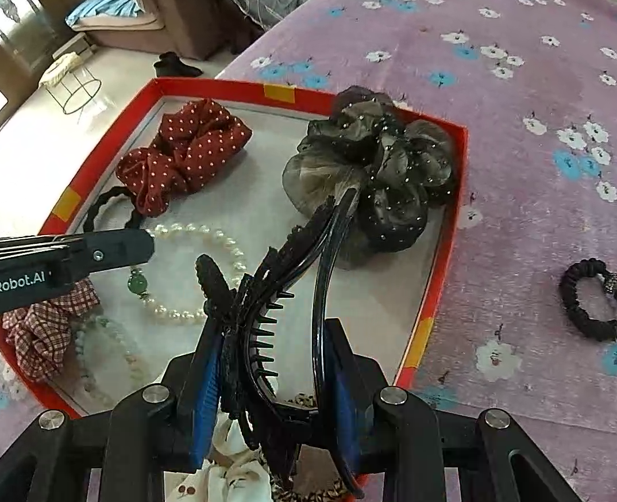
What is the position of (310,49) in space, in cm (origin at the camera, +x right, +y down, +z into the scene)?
(0.6, -19.3, 30.1)

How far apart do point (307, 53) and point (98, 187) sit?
0.744ft

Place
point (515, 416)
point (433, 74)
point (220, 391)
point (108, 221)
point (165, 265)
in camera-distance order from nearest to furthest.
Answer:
point (220, 391), point (515, 416), point (165, 265), point (108, 221), point (433, 74)

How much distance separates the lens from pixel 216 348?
9.9 cm

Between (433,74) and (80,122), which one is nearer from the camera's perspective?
(433,74)

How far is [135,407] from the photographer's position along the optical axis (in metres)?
0.069

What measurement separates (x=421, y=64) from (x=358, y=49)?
0.063 metres

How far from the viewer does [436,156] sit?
0.181m

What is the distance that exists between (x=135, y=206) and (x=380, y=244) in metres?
0.169

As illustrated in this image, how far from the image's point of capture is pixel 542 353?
6.38 inches

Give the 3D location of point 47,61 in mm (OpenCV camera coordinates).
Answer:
(-2300, -1700, 2183)

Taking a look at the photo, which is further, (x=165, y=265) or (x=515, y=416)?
(x=165, y=265)

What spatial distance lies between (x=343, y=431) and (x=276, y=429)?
0.098ft

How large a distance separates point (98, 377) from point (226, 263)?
0.114 meters

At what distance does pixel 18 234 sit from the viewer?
4.703 feet

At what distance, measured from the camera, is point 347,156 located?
0.191 metres

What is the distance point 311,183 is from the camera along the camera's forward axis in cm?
19.0

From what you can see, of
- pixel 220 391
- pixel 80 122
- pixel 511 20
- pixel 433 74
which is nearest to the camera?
pixel 220 391

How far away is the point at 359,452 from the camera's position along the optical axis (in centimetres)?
6.7

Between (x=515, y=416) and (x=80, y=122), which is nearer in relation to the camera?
(x=515, y=416)

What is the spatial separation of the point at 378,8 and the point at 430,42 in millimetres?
89

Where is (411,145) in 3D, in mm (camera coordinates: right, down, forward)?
(55, -54, 174)

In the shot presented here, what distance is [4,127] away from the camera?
2095 mm
